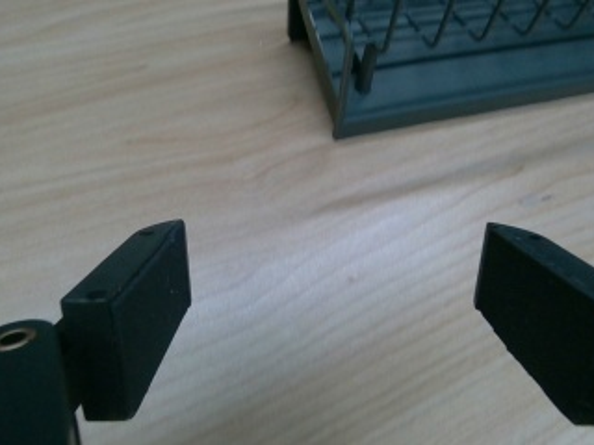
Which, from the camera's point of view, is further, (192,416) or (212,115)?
(212,115)

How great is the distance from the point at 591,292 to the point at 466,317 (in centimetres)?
11.5

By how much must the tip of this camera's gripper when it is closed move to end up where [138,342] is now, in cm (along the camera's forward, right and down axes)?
(-3.9, -3.8, 1.5)

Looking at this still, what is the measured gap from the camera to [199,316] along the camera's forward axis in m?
0.17

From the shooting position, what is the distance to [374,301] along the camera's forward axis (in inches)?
7.02

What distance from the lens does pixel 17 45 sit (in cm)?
24.7

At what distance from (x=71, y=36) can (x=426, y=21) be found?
0.717 feet

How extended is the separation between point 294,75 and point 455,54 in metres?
0.10

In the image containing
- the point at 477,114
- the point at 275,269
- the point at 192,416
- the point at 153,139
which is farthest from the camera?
the point at 477,114

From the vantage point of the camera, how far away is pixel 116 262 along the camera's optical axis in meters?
0.08

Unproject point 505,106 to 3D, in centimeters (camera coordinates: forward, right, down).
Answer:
(24.5, 12.7, -7.1)

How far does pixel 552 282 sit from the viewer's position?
76mm

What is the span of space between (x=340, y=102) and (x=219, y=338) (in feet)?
0.42

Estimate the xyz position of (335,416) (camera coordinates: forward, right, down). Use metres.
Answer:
(0.153, 0.014, 0.074)

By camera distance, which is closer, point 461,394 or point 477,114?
point 461,394

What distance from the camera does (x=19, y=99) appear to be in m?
0.22

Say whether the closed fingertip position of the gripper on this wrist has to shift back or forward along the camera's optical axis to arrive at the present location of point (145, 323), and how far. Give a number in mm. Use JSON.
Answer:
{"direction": "back", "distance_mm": 37}

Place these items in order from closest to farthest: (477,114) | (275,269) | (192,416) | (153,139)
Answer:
(192,416)
(275,269)
(153,139)
(477,114)

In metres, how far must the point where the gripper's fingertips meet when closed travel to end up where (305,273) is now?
0.07

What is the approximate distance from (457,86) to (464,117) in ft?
0.07

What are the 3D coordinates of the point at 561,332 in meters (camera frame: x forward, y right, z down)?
(0.074, 0.049, 0.020)

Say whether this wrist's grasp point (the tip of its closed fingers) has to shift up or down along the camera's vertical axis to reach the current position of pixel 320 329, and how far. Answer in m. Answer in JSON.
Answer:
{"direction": "down", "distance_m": 0.037}

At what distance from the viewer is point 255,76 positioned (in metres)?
0.25

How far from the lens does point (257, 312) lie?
0.17 meters

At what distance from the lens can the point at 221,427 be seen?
0.15 m

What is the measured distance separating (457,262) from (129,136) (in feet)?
0.59
